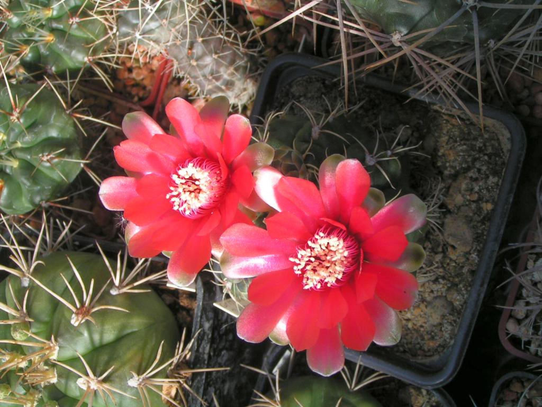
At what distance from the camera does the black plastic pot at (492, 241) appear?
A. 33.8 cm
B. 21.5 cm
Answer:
B. 21.5 cm
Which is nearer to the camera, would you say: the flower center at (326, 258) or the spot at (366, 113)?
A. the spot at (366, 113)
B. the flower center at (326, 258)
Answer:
B. the flower center at (326, 258)
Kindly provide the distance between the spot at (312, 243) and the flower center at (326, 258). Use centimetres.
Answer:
0.5 cm
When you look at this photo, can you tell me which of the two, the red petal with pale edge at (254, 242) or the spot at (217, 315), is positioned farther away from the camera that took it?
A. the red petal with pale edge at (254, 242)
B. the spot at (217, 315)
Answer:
B. the spot at (217, 315)
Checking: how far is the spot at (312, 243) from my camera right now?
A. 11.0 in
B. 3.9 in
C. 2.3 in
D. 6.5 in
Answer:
D. 6.5 in
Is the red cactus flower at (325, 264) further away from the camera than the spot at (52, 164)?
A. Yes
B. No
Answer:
B. No
